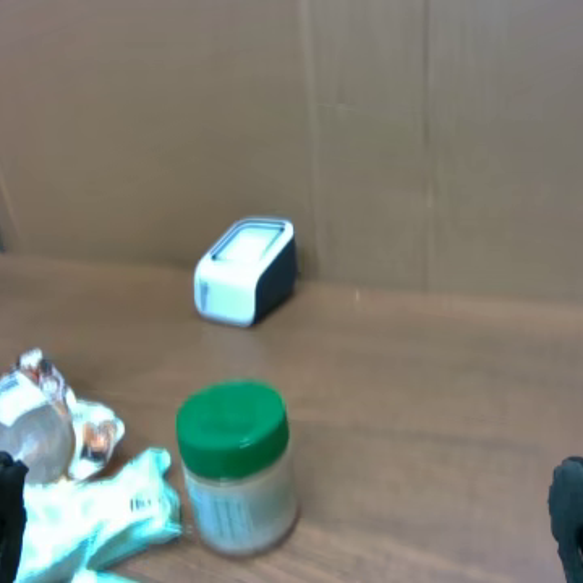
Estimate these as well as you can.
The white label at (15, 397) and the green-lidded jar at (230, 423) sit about 21.3 cm from each other.
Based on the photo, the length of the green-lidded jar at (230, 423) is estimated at 10.1 cm.
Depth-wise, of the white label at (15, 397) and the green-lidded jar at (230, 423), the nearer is the green-lidded jar.
